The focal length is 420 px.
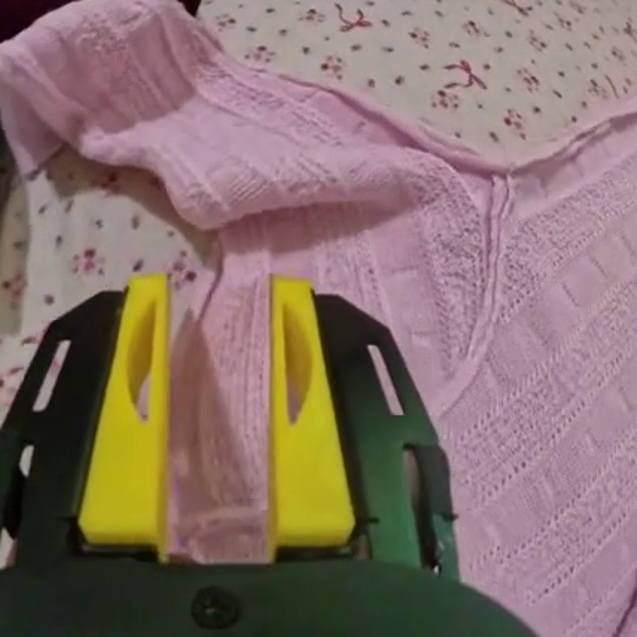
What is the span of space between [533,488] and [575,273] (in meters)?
0.12

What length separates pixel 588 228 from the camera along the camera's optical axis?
0.780ft

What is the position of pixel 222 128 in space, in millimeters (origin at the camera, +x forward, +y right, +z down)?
(233, -55, -115)

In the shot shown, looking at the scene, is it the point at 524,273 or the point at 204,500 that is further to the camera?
the point at 524,273

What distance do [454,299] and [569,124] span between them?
0.588 ft

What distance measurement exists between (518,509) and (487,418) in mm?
52

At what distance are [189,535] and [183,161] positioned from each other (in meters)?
0.19

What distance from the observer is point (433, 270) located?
218 mm

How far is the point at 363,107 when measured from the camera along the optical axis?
244 millimetres

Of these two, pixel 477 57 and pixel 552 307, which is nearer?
pixel 552 307

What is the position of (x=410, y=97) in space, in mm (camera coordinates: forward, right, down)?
(259, 67, -145)

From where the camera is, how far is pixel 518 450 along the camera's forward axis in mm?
204

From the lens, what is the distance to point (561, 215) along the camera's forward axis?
236 mm

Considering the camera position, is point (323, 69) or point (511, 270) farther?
point (323, 69)

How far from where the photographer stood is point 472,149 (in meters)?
0.23

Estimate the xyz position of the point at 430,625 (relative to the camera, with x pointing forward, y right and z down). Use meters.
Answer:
(0.050, 0.018, 0.043)

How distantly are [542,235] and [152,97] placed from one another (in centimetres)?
24.7

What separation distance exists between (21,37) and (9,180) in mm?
106

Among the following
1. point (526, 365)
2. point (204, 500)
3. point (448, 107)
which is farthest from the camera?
point (448, 107)

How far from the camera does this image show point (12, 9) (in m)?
0.16

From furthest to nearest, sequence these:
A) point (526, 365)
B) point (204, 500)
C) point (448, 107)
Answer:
point (448, 107) > point (526, 365) > point (204, 500)

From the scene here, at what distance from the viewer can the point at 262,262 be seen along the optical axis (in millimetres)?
216

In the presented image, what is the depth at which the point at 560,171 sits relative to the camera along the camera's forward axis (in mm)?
245
